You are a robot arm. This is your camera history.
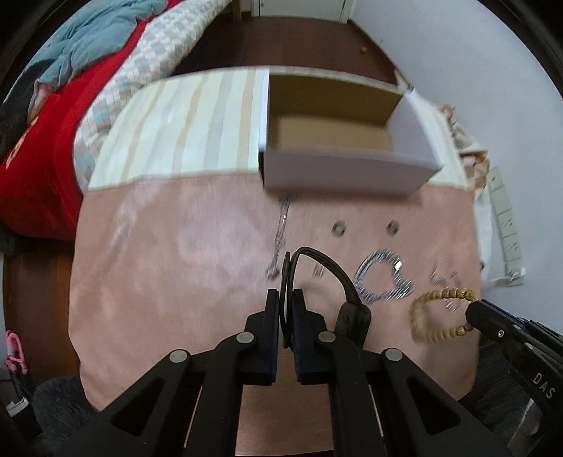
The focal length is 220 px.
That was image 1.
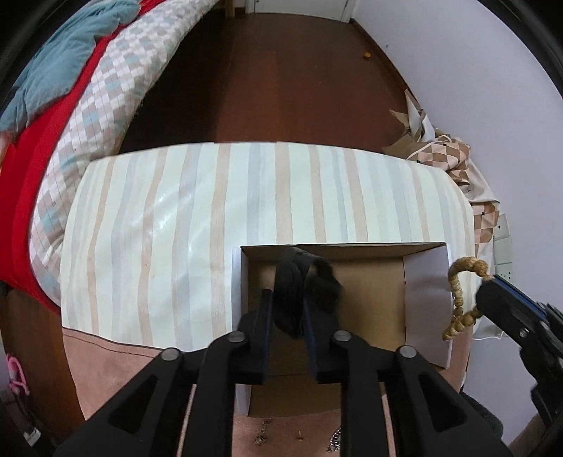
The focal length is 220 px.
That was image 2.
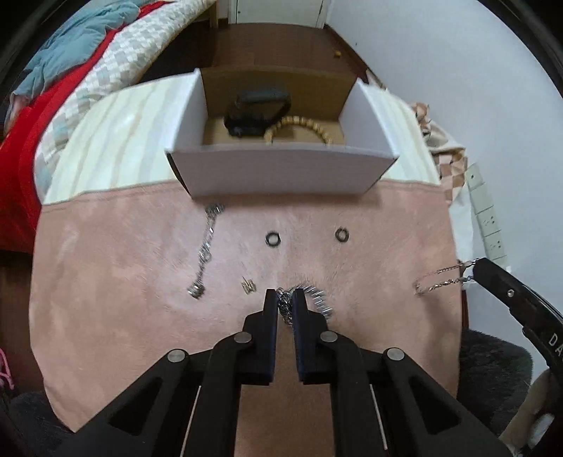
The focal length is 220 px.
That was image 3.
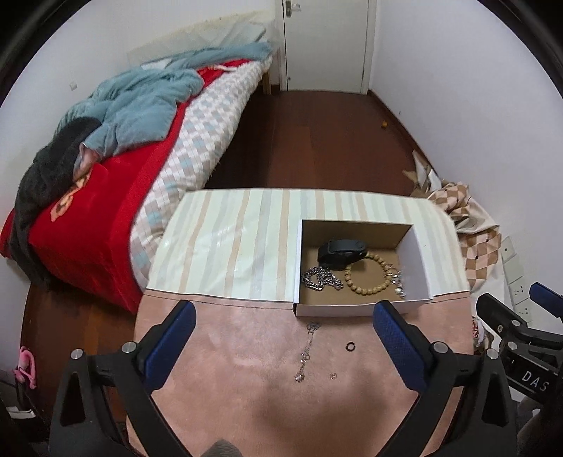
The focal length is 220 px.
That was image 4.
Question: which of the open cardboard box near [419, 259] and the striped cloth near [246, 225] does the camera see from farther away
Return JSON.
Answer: {"answer": "striped cloth"}

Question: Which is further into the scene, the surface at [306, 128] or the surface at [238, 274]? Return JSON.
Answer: {"answer": "surface at [306, 128]"}

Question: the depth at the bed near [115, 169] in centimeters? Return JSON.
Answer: {"answer_cm": 42.9}

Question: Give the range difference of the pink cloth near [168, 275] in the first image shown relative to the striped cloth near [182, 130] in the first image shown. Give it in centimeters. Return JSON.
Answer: {"answer_cm": -4.3}

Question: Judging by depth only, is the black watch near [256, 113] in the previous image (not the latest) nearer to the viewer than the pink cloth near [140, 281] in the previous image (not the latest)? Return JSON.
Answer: {"answer": false}

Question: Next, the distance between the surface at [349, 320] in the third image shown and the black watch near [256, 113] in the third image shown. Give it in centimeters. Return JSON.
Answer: {"answer_cm": 21.6}

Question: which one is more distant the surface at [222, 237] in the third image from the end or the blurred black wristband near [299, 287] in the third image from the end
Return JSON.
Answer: {"answer": "surface at [222, 237] in the third image from the end"}

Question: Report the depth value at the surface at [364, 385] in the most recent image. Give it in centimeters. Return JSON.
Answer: {"answer_cm": 22.5}

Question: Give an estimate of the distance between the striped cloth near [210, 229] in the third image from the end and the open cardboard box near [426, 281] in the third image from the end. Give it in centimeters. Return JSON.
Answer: {"answer_cm": 21.3}

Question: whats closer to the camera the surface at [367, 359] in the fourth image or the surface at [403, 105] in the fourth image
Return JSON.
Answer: {"answer": "surface at [367, 359] in the fourth image"}

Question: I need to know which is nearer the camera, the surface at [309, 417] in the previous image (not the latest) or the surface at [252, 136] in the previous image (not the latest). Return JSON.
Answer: {"answer": "surface at [309, 417] in the previous image (not the latest)"}

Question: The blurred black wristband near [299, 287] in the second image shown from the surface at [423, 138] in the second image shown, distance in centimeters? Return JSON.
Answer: {"answer_cm": 75.7}

